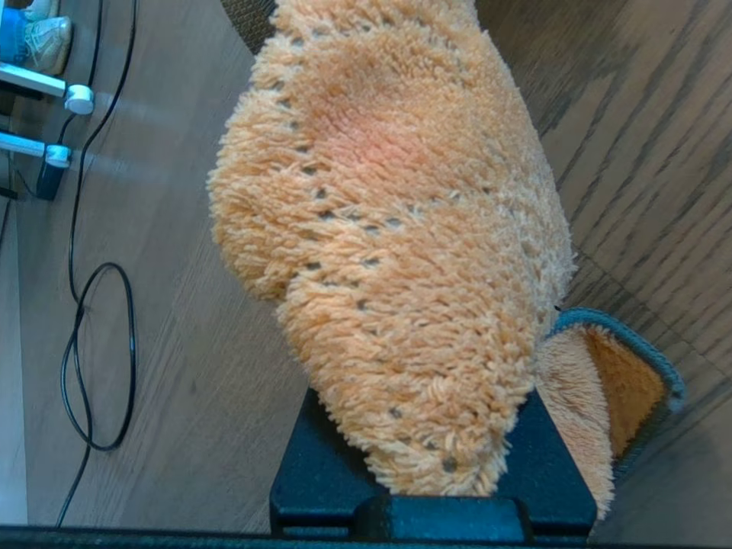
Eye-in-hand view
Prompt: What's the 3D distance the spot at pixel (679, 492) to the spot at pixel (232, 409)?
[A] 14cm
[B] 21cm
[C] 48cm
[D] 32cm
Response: [D] 32cm

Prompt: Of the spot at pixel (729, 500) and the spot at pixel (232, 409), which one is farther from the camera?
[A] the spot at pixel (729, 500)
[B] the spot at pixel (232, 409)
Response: [B] the spot at pixel (232, 409)

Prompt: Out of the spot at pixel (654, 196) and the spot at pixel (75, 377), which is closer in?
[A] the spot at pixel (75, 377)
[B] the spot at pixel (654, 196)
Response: [B] the spot at pixel (654, 196)

